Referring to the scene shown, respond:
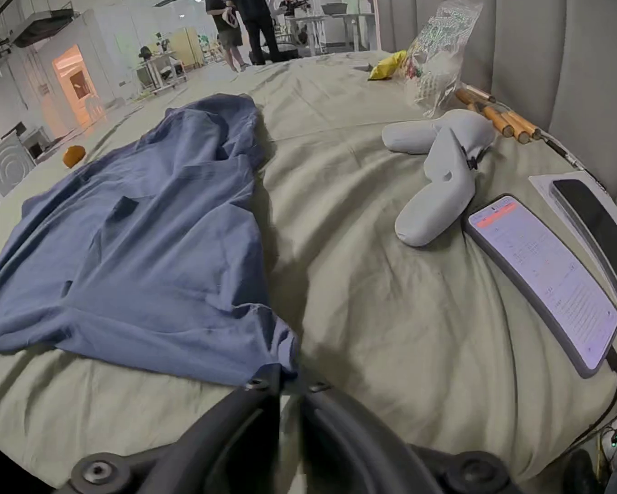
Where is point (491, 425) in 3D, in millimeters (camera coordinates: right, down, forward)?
(104, 97, 98)

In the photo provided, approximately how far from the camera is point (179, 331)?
0.442 feet

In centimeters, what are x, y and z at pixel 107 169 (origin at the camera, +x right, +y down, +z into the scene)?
(-37.5, -15.2, 37.7)

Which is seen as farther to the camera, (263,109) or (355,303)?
(263,109)

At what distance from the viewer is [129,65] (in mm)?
4361

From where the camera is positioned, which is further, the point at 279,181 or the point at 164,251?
the point at 279,181

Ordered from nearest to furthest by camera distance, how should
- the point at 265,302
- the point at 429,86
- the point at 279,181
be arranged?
the point at 265,302, the point at 279,181, the point at 429,86

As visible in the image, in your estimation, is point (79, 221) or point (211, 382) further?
point (79, 221)

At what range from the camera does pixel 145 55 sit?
13.295ft

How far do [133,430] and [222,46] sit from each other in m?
4.50

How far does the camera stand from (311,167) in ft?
0.87

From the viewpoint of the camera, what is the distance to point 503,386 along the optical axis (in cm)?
11.0

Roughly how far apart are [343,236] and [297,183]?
0.276 feet

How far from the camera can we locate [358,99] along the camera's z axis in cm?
40.3

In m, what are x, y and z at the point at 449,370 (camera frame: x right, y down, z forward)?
(0.083, 0.070, 0.125)

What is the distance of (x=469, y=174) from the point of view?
189mm

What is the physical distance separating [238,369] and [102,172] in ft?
1.56

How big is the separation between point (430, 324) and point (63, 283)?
0.33 m

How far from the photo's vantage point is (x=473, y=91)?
0.41 metres

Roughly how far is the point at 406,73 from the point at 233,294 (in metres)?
0.44

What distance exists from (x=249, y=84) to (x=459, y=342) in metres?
0.72

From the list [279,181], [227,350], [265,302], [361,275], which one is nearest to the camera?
[227,350]

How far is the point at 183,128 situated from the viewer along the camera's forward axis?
0.34 m
